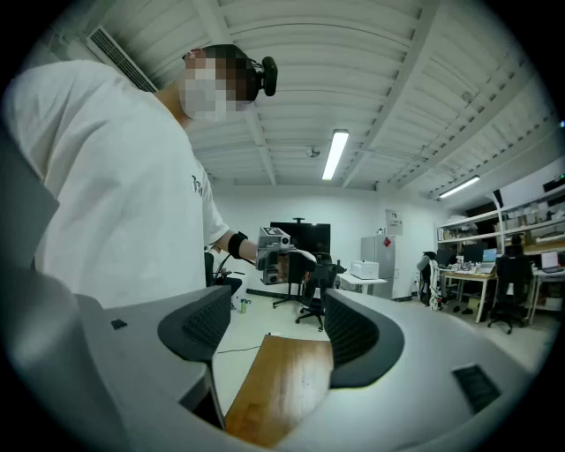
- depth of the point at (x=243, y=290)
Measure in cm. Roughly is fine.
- Roughly 248 centimetres
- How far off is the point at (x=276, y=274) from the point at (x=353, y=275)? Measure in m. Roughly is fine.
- Roughly 2.36 metres
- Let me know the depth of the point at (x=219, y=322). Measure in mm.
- Roughly 76 millimetres
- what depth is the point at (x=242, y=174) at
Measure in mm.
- Roughly 2979 millimetres
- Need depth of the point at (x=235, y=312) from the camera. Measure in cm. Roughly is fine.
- Roughly 207 centimetres
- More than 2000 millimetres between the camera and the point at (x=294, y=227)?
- Yep
